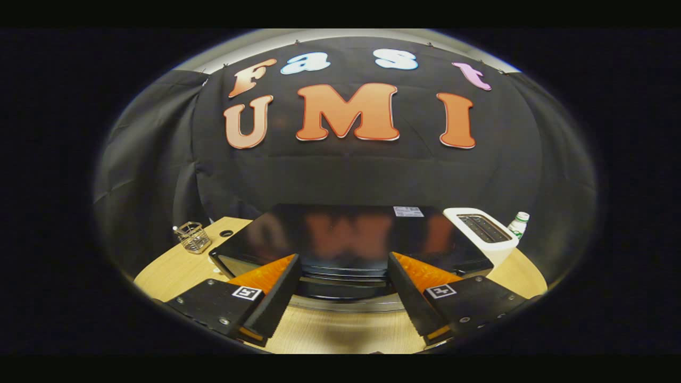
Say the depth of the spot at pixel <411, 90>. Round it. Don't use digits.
forty-eight centimetres
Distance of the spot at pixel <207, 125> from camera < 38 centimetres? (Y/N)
N
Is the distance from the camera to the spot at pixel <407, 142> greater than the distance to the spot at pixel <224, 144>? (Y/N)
N
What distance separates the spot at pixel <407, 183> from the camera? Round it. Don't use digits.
sixty-two centimetres
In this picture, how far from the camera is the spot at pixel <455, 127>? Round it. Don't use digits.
fifty centimetres
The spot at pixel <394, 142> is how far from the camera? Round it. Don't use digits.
fifty-seven centimetres
